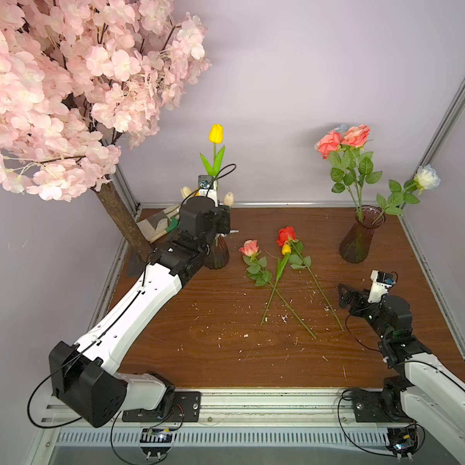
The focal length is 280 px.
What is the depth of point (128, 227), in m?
0.893
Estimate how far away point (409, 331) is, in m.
0.653
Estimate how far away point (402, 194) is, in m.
0.863
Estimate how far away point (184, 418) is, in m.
0.735
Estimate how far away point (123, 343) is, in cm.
43.4
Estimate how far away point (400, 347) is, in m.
0.632
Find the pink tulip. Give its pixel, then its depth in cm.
(274, 287), 96.9 cm
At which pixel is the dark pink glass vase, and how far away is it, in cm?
(355, 247), 101.7 cm
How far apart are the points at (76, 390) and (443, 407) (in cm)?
63.0
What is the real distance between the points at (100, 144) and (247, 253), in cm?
62.7
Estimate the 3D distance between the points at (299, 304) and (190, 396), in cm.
42.4
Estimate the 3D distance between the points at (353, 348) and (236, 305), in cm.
38.5
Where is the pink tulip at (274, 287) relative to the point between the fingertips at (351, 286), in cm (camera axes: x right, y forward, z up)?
-23.1, 10.3, -2.4
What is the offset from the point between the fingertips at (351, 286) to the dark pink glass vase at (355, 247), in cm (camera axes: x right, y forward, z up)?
6.7, 15.2, 11.4
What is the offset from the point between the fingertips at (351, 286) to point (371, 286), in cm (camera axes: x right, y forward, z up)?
1.9, -9.8, 2.0
